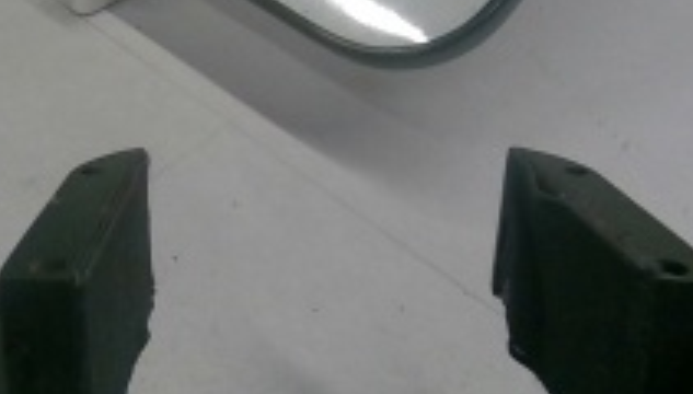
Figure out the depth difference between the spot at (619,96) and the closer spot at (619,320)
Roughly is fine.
14 cm
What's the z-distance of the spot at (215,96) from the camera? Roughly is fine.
20 cm
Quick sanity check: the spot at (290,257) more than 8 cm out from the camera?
Yes
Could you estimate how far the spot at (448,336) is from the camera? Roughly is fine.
16 cm
